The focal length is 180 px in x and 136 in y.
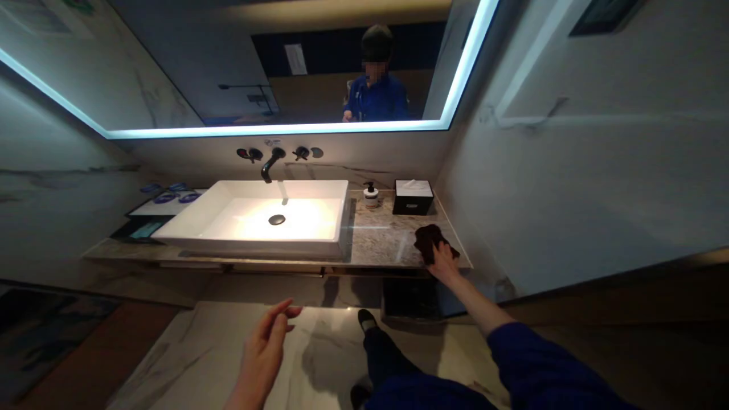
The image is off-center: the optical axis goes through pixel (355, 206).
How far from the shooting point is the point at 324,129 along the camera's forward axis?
0.716 metres

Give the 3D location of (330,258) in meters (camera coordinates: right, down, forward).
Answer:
(-0.088, 0.243, 0.639)

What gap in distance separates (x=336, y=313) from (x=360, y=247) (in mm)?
834

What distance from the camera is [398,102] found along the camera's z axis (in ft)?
4.019

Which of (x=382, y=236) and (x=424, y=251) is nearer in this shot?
(x=424, y=251)

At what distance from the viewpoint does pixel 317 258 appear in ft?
2.134

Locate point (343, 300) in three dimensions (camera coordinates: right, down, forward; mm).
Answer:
(-79, 839, 1219)

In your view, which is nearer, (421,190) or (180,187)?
(421,190)

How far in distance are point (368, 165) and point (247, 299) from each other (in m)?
1.560

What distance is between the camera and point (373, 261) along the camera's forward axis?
0.634 metres

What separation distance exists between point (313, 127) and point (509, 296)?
0.931 metres

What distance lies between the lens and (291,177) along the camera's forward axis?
37.07 inches

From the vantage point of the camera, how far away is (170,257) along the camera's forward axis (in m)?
0.709

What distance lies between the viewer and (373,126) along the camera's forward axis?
685 mm

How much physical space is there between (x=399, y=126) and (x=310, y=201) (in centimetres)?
56.2

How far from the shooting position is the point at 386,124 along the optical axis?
66.0 centimetres

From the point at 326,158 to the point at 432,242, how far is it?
2.058 feet

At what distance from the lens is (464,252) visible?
2.079 ft

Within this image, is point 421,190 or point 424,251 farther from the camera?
point 421,190

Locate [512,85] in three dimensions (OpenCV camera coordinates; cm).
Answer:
(43.5, -44.5, 49.9)

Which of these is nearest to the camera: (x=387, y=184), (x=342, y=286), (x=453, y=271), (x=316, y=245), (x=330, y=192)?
(x=453, y=271)

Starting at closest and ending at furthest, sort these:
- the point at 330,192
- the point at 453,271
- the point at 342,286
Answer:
the point at 453,271
the point at 330,192
the point at 342,286

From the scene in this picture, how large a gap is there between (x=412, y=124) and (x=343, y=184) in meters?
0.392
